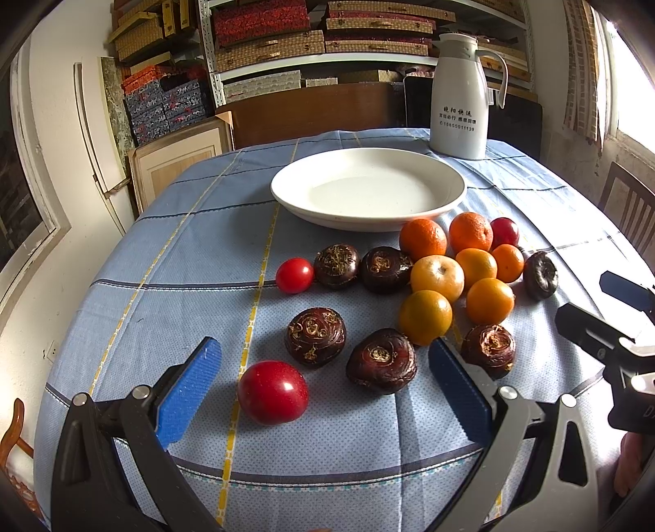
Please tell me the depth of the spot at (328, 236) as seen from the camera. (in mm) 271 millimeters
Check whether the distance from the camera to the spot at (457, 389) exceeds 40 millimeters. yes
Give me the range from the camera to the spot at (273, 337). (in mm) 181 millimeters
